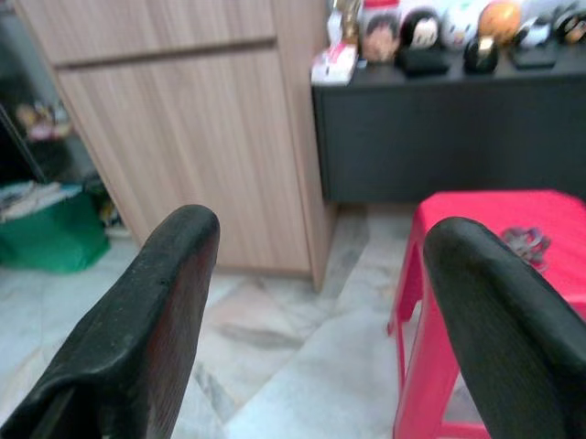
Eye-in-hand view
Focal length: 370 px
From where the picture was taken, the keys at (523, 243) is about 529 mm away.
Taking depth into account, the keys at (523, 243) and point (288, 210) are 539 mm apart.
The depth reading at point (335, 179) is 1040 mm.
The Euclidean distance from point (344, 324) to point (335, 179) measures 399 mm.
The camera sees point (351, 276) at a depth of 1128 mm.
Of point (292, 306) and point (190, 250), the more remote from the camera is point (292, 306).
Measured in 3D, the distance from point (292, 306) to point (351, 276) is 205 mm.
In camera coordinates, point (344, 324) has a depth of 993 mm.
